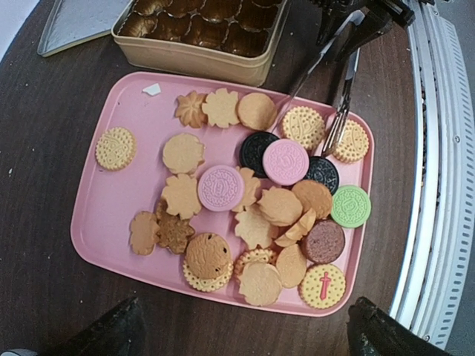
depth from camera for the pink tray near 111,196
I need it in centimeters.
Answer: Approx. 24.2 cm.
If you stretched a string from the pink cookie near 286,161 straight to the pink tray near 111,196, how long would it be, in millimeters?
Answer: Approx. 185 mm.
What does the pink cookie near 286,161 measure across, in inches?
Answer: Approx. 1.7 in.
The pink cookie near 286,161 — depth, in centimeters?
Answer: Approx. 23.2 cm.
